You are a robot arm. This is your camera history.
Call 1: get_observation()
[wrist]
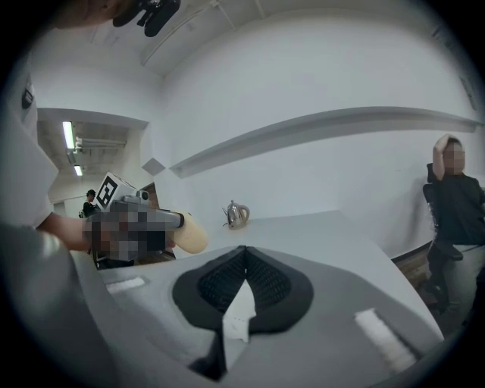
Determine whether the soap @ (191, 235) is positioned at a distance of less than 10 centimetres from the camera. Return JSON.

{"answer": false}

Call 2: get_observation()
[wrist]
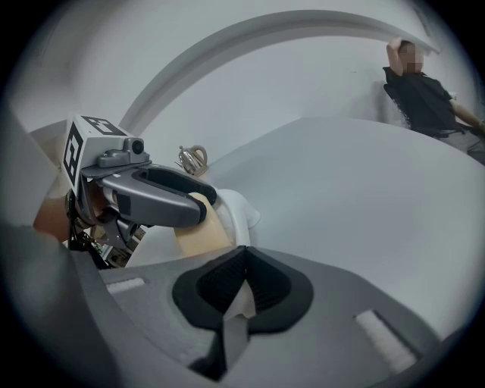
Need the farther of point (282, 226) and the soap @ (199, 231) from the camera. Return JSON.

{"answer": "point (282, 226)"}

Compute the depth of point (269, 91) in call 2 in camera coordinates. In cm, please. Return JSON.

{"answer_cm": 56.3}

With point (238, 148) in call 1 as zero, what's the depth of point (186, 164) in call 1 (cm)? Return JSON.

{"answer_cm": 23.9}

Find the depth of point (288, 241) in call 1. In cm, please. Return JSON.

{"answer_cm": 53.0}

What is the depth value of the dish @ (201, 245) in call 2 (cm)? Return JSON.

{"answer_cm": 11.6}

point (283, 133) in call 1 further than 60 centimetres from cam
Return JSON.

{"answer": true}

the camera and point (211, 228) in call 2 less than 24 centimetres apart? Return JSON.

{"answer": true}

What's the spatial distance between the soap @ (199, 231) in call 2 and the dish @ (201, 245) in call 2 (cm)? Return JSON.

{"answer_cm": 1.6}

